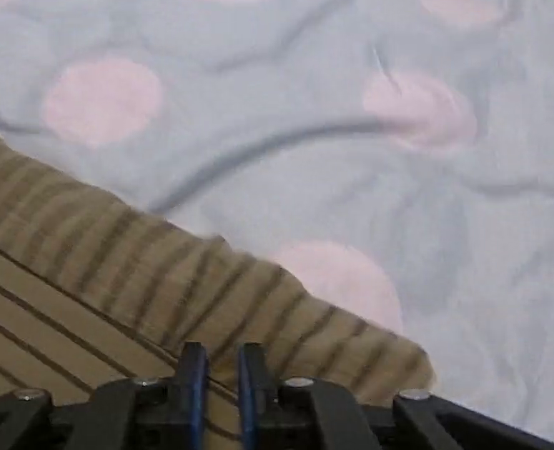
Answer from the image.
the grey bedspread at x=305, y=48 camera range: 31.0 centimetres.
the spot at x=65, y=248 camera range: 17.3 centimetres.
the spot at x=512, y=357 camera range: 20.8 centimetres.
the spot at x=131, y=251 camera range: 17.3 centimetres.
